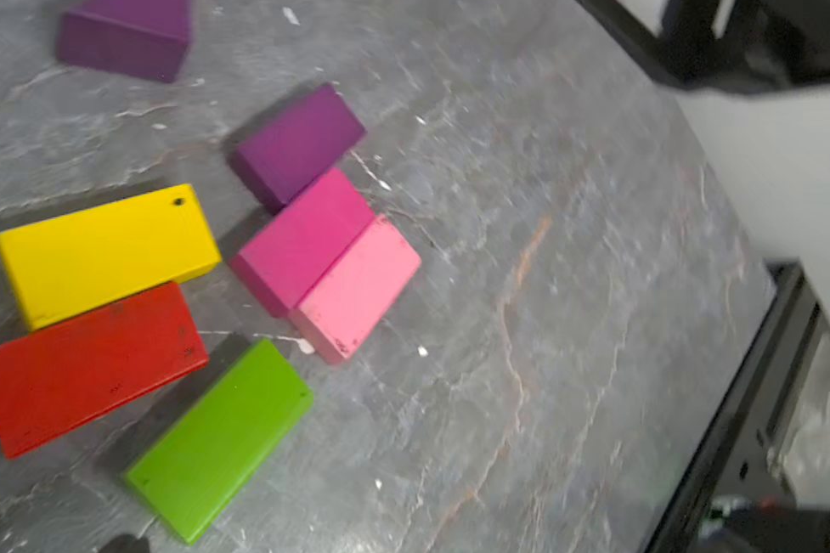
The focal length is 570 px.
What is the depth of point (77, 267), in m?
0.182
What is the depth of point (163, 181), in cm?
22.0
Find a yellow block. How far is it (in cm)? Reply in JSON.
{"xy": [85, 258], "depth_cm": 18.4}
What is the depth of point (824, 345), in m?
0.516
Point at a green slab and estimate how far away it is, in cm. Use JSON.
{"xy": [204, 459], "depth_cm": 18.6}
